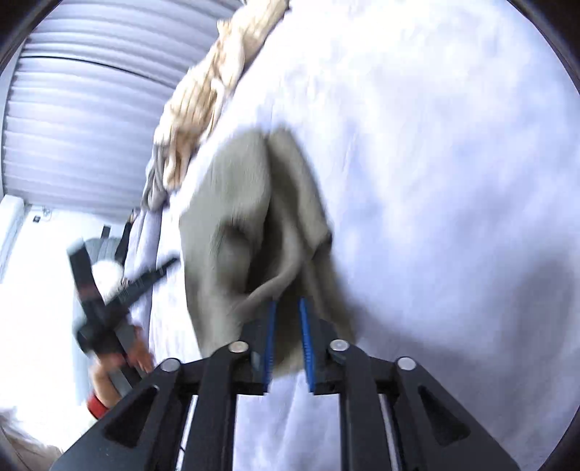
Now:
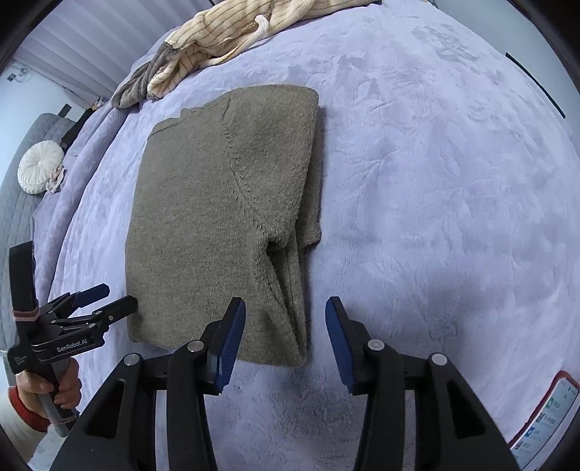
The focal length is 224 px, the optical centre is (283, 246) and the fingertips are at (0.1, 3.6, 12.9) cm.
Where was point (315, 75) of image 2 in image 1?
[275, 105]
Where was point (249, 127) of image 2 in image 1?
[225, 180]
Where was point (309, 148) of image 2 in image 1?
[264, 175]
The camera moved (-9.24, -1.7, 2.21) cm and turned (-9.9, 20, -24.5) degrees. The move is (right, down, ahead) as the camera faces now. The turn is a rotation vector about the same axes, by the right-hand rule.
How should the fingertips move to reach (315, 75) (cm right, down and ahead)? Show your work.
Match in image 1: (275, 105)
Lens distortion: too large to triangulate
Depth by eye ≈ 20.9 cm
Right of the camera ≈ 3.8 cm
Down from the camera ≈ -20.6 cm
Offset = (right, down, depth) - fingertips = (3.8, -20.6, 20.9) - (0.1, 3.6, 12.9) = (3.7, -24.2, 8.0) cm
Between the fingers? no
